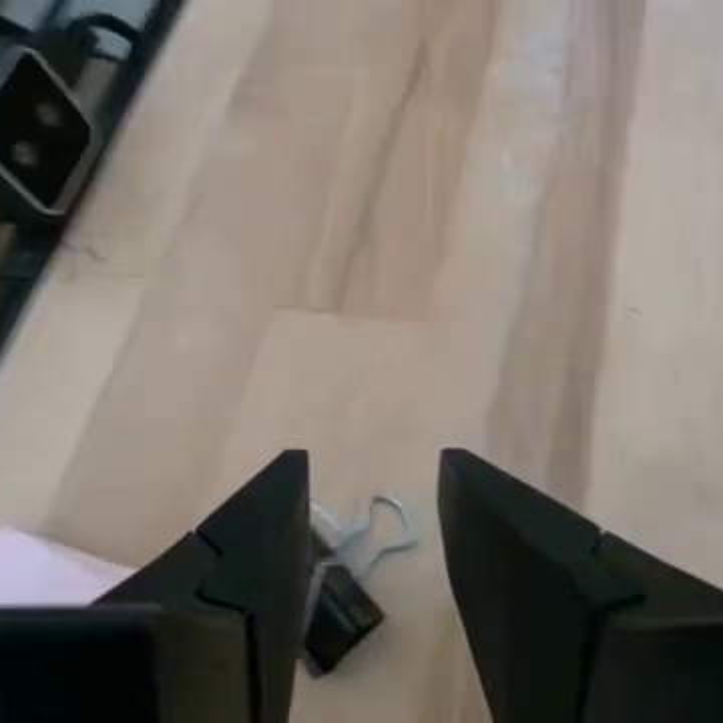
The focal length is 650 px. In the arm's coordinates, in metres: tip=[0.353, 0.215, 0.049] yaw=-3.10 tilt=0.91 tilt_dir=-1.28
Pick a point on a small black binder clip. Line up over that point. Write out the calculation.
Small black binder clip: pixel (342, 583)
Where the gripper would land: (425, 554)
Gap right in the image ~ -0.019 m
Gap up in the image ~ -0.007 m
Image right, in the arm's axes = (cos(yaw), sin(yaw)) = (cos(-3.10), sin(-3.10)) = (-0.999, -0.042)
Image up, in the arm's axes = (-sin(yaw), cos(yaw)) = (0.042, -0.999)
Move = gap right * image right + gap up * image up = -0.019 * (-0.999, -0.042) + (-0.007) * (0.042, -0.999) = (0.019, 0.008) m
Goal = tip + move = (0.353, 0.215) + (0.019, 0.008) = (0.372, 0.223) m
Length of the move = sqrt(0.019**2 + 0.008**2) = 0.021 m
Lined up already (within 0.02 m)? 0.021 >= 0.02, so no
